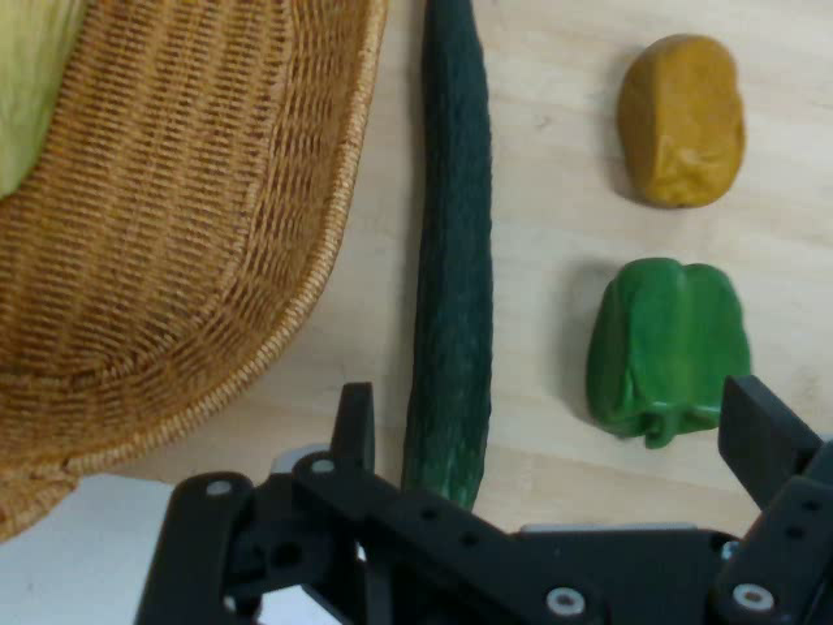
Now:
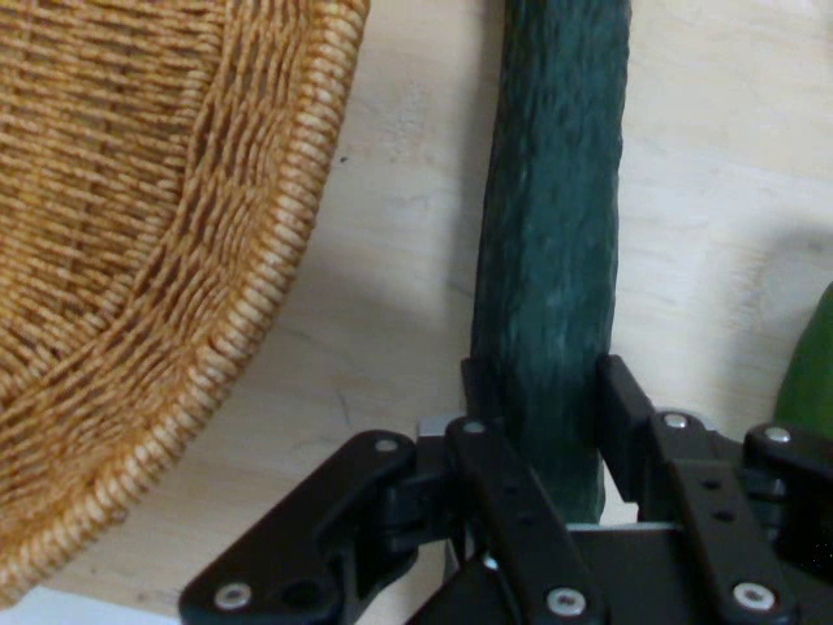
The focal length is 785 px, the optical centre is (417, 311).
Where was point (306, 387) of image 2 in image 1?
[320, 359]
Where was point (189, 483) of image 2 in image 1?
[253, 418]
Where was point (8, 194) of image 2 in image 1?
[146, 253]
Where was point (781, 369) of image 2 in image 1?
[588, 339]
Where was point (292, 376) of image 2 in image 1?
[311, 353]
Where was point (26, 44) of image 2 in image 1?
[157, 170]
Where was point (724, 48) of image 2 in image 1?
[542, 169]
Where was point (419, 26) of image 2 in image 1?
[376, 159]
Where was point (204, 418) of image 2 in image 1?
[295, 335]
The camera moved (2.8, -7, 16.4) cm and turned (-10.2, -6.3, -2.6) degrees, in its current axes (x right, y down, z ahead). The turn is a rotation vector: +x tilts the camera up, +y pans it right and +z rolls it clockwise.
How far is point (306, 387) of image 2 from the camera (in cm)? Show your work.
In image 1: (320, 359)
Lens distortion: small
Corrected for the turn = (320, 359) rotated by (10.2, 6.3, 2.6) degrees = (408, 216)
Disparity in y = 216 − 387 = -171 px
Pixels from centre = 216 − 311 = -95 px
Depth = (focal length × move down − pixels from centre × move ahead) ÷ disparity = (785 × (-7) − (-95) × 16.4) ÷ (-171) = (-5495 − (-1558)) ÷ (-171) = -3937 ÷ (-171) = 23.0 cm
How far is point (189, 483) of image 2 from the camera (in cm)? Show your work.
In image 1: (253, 418)
Lens distortion: small
Corrected for the turn = (253, 418) rotated by (10.2, 6.3, 2.6) degrees = (341, 271)
Disparity in y = 271 − 483 = -212 px
Pixels from centre = 271 − 311 = -40 px
Depth = (focal length × move down − pixels from centre × move ahead) ÷ disparity = (785 × (-7) − (-40) × 16.4) ÷ (-212) = (-5495 − (-656)) ÷ (-212) = -4839 ÷ (-212) = 22.8 cm
